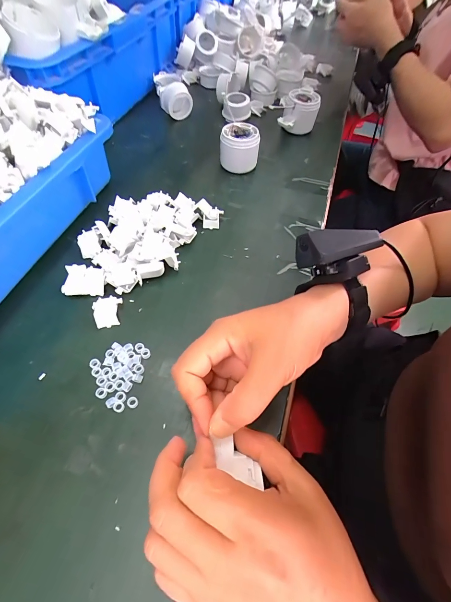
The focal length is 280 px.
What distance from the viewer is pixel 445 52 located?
49.0 cm

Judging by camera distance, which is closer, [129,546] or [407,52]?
[129,546]

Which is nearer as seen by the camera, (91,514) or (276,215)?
(91,514)

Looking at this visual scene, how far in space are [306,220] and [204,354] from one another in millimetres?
272

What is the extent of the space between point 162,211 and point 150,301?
13.1 centimetres

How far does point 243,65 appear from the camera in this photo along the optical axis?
21.16 inches

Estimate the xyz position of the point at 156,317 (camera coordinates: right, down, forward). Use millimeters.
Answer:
(-75, 18, 306)

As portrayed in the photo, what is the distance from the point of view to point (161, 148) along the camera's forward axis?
0.48 meters

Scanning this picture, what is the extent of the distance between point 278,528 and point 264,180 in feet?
1.38

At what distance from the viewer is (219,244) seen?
1.176 ft

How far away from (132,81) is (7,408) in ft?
2.00

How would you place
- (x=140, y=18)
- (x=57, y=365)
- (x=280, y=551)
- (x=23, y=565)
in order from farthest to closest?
(x=140, y=18)
(x=57, y=365)
(x=23, y=565)
(x=280, y=551)

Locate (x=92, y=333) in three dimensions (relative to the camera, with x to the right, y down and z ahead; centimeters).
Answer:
(-13.3, 3.3, 28.3)

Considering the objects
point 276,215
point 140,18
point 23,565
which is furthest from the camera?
point 140,18

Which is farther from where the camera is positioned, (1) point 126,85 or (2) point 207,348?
(1) point 126,85

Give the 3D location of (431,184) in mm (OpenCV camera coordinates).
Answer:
(455, -257, 623)

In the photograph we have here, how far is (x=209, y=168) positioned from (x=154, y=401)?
0.36m

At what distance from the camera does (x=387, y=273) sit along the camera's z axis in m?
0.27

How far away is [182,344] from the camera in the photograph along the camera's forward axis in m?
0.30

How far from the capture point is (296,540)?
0.14m

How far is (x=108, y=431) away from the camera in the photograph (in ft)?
0.78

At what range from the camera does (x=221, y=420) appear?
182mm

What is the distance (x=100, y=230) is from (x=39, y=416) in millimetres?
204
